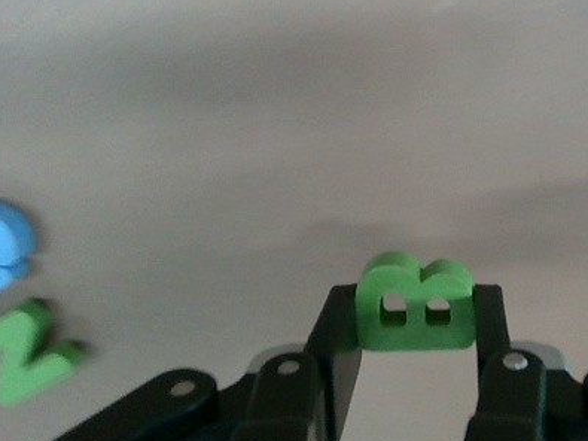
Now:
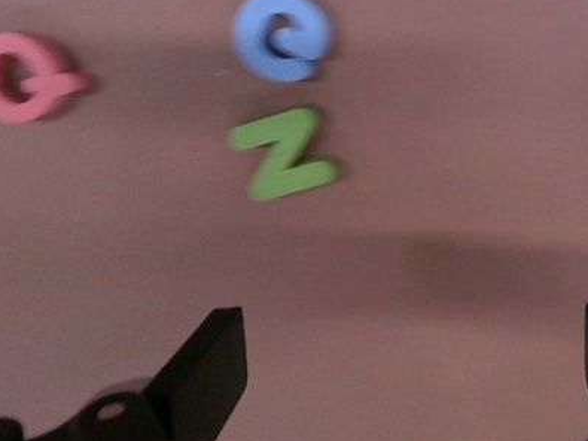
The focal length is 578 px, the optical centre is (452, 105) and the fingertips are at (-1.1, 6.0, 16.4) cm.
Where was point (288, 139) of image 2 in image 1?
[15, 342]
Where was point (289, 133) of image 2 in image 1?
[13, 337]
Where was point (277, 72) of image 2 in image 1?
out of view
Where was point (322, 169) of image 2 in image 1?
[60, 363]
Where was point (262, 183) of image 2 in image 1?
[5, 389]
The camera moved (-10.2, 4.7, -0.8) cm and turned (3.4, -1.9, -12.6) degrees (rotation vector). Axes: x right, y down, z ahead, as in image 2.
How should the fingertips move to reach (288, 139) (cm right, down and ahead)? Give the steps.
In image 1: (15, 342)
Lens distortion: small
With the camera's turn undone = (15, 342) rotated by (-3.4, 1.9, 12.6) degrees = (-9, 276)
Shift in x = -9 - 288 = -297 px
Pixels from centre = -9 - 452 = -461 px
Depth = (focal length * move right - pixels from centre * move ahead) / shift = (578 * (-10.2) - (-461) * (-0.8)) / (-297) = (-5895.6 - 368.8) / (-297) = -6264.4 / (-297) = 21.1 cm
Right of the camera = (x - centre x) * depth / focal length = (288 - 452) * 21.1 / 578 = -6.0 cm
Down from the camera = (y - centre y) * depth / focal length = (139 - 105) * 21.1 / 578 = 1.2 cm
Offset = (right, down, depth) - fingertips = (-6.0, 1.2, 21.1) - (-1.1, 6.0, 16.4) = (-4.9, -4.8, 4.7) cm
Is that point where the fingertips would close? no
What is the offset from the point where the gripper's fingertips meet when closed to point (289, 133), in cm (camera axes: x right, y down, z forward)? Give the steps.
In image 1: (13, 337)
Lens distortion: small
With the camera's turn undone = (13, 337) rotated by (-3.4, 1.9, 12.6) degrees = (-9, 271)
Shift in x = -9 - 289 = -298 px
Pixels from centre = -9 - 452 = -461 px
Depth = (focal length * move right - pixels from centre * move ahead) / shift = (578 * (-10.2) - (-461) * (-0.8)) / (-298) = (-5895.6 - 368.8) / (-298) = -6264.4 / (-298) = 21.0 cm
Right of the camera = (x - centre x) * depth / focal length = (289 - 452) * 21.0 / 578 = -5.9 cm
Down from the camera = (y - centre y) * depth / focal length = (133 - 105) * 21.0 / 578 = 1.0 cm
Offset = (right, down, depth) - fingertips = (-5.9, 1.0, 21.0) - (-1.1, 6.0, 16.4) = (-4.8, -5.0, 4.6) cm
Is that point where the fingertips would close? no
